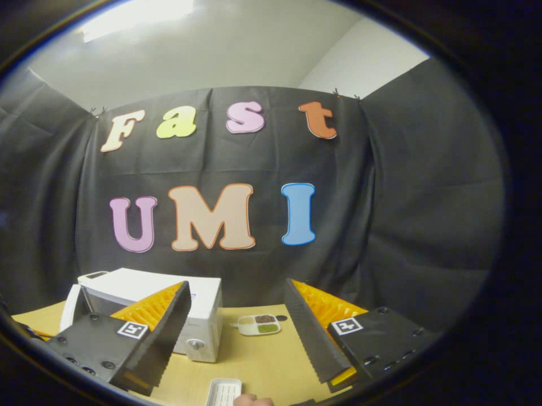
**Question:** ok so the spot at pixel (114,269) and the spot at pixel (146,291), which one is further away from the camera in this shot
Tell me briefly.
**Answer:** The spot at pixel (114,269), I'd say.

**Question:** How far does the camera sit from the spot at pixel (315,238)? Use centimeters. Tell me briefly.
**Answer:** Somewhere near 82.9 cm.

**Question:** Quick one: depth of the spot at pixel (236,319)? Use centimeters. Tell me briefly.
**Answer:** Approximately 58.8 cm.

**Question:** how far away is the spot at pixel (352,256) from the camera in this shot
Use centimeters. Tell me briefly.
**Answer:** Close to 85.8 cm.

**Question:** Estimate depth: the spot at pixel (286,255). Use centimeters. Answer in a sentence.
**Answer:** It's 78.6 cm away.

